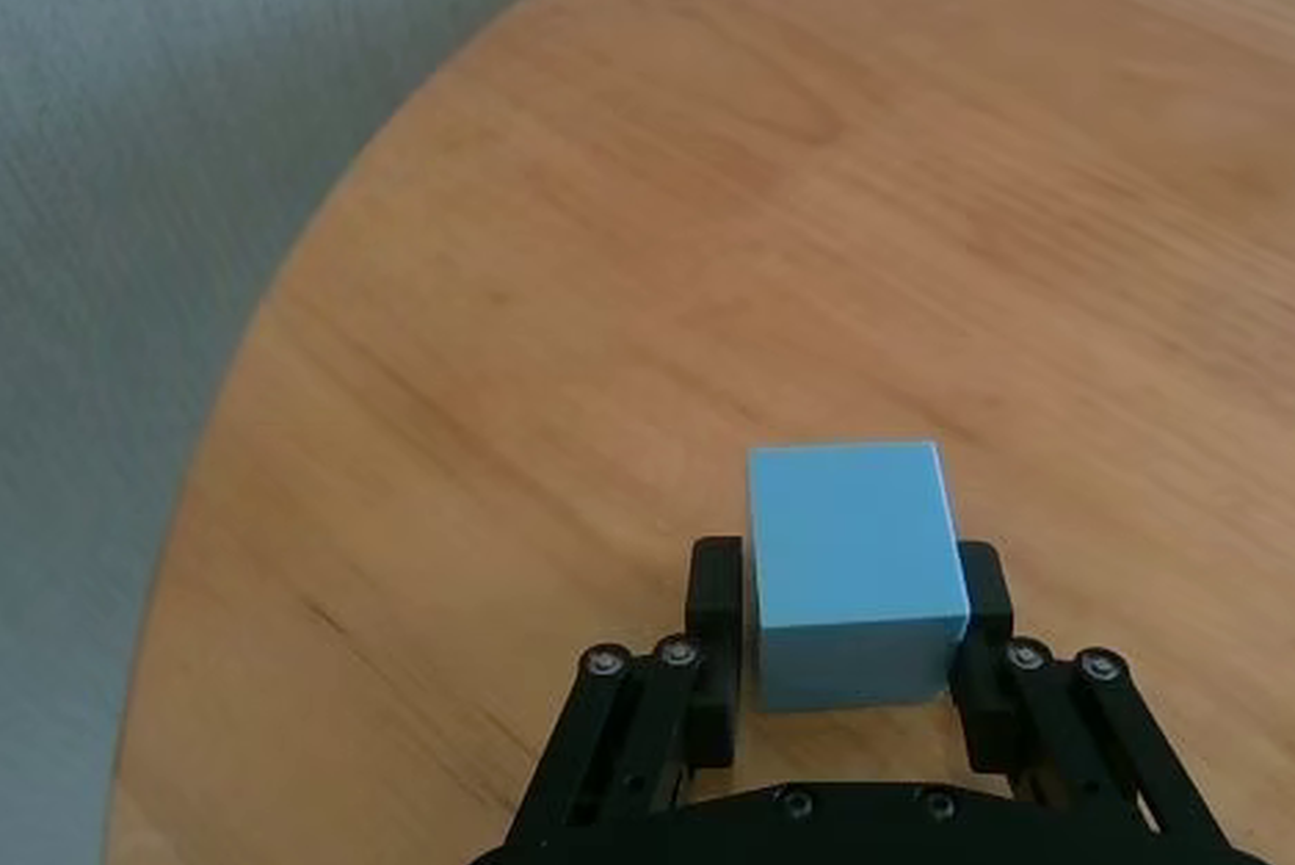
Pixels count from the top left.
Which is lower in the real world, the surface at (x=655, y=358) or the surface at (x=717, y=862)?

the surface at (x=655, y=358)

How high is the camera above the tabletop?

17.0 centimetres

